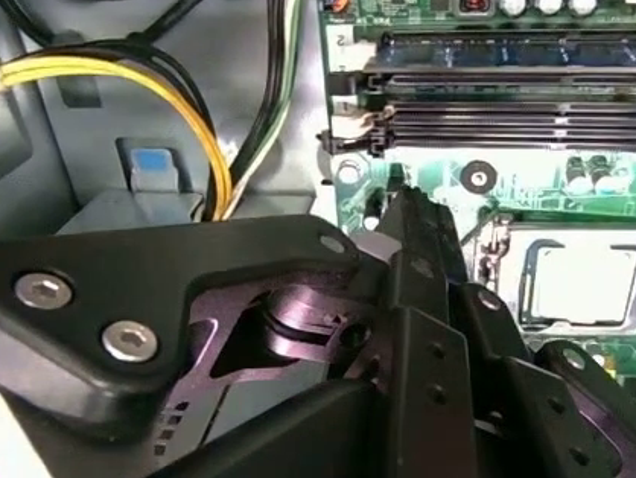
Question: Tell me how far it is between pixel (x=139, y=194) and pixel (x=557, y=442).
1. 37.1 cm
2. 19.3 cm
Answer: 2

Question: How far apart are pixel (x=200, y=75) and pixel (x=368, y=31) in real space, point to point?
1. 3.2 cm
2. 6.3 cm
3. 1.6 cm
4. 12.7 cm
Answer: 2

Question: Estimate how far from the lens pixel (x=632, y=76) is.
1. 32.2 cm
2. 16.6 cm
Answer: 2

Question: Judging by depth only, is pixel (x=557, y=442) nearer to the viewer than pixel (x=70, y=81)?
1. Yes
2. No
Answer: 1

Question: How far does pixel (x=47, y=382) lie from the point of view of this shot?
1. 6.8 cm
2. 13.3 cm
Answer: 1

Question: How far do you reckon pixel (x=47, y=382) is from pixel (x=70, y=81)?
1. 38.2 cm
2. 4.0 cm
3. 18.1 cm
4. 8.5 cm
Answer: 3

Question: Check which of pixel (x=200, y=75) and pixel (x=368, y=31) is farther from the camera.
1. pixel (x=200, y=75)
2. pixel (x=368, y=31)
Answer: 1

